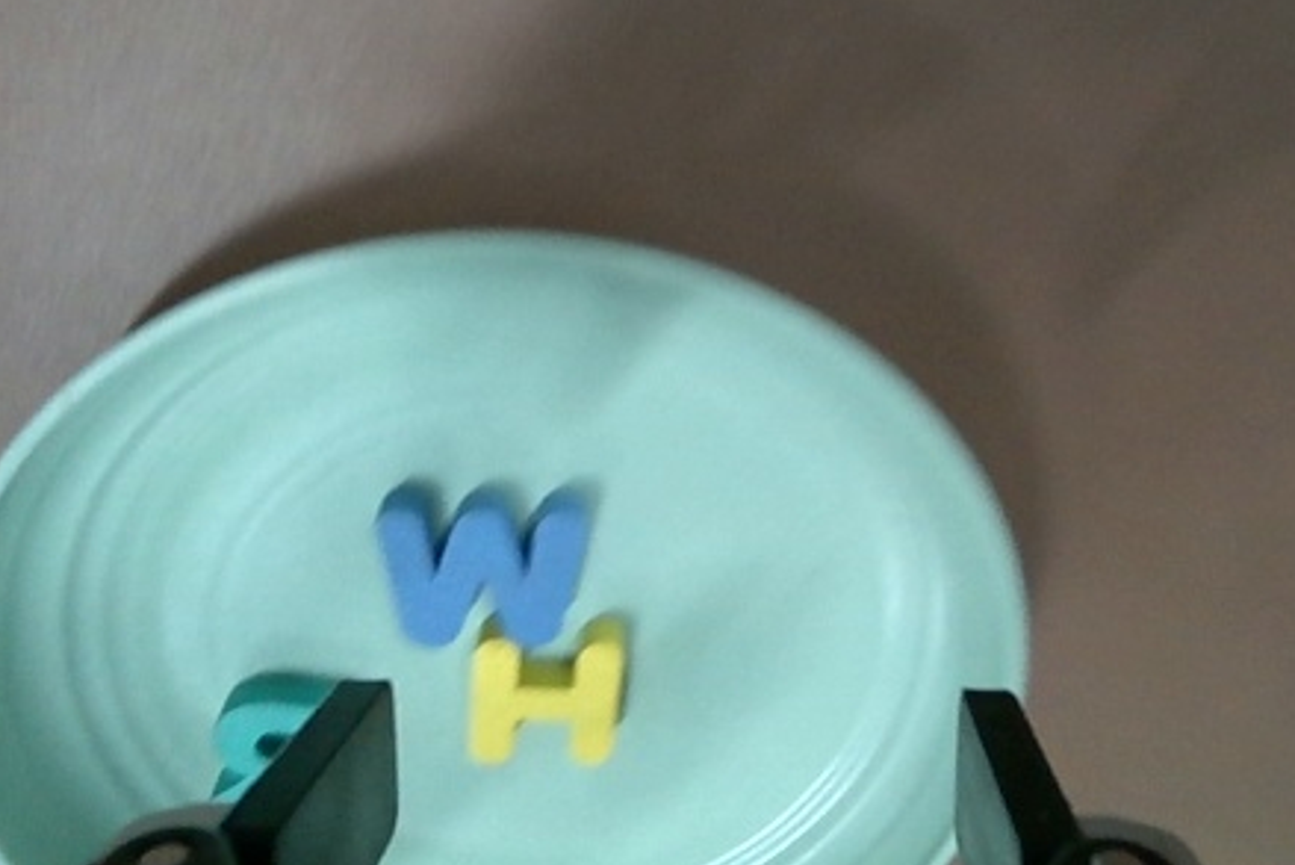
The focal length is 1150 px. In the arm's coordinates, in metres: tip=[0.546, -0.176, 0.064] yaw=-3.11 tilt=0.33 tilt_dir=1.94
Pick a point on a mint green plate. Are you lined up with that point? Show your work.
Mint green plate: at (771, 467)
Going straight down, the gripper lands at: (656, 517)
Error right in the picture ~ 0.022 m
Error up in the picture ~ 0.009 m
Picture right, in the arm's axes = (cos(yaw), sin(yaw)) = (cos(-3.11), sin(-3.11)) = (-1.000, -0.032)
Picture up, in the arm's axes = (-sin(yaw), cos(yaw)) = (0.032, -1.000)
Move = error right * picture right + error up * picture up = 0.022 * (-1.000, -0.032) + 0.009 * (0.032, -1.000) = (-0.022, -0.010) m
Target = tip + move = (0.546, -0.176) + (-0.022, -0.010) = (0.524, -0.186) m
Length of the move = sqrt((-0.022)**2 + (-0.010)**2) = 0.024 m
Lined up (within 0.02 m)? 0.024 >= 0.02, so no
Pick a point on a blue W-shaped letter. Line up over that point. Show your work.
Blue W-shaped letter: at (482, 556)
Going straight down, the gripper lands at: (656, 517)
Error right in the picture ~ -0.034 m
Error up in the picture ~ -0.002 m
Picture right, in the arm's axes = (cos(yaw), sin(yaw)) = (cos(-3.11), sin(-3.11)) = (-1.000, -0.032)
Picture up, in the arm's axes = (-sin(yaw), cos(yaw)) = (0.032, -1.000)
Move = error right * picture right + error up * picture up = -0.034 * (-1.000, -0.032) + (-0.002) * (0.032, -1.000) = (0.034, 0.003) m
Target = tip + move = (0.546, -0.176) + (0.034, 0.003) = (0.580, -0.173) m
Length of the move = sqrt(0.034**2 + 0.003**2) = 0.034 m
Lined up to begin with (within 0.02 m)? 0.034 >= 0.02, so no
